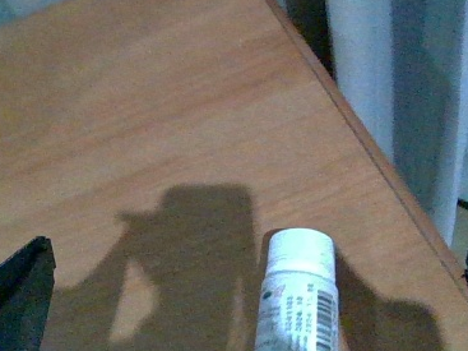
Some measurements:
Would a move to the left bring the gripper in line with the bottle? Return a boolean.
false

Relative to the claw's center line in the wrist camera, how far up or down is the bottle (inches)?
2.9 inches down

Advance the TCP 2.3 inches along its approach direction: would it remain short of the bottle? Return a boolean.
false

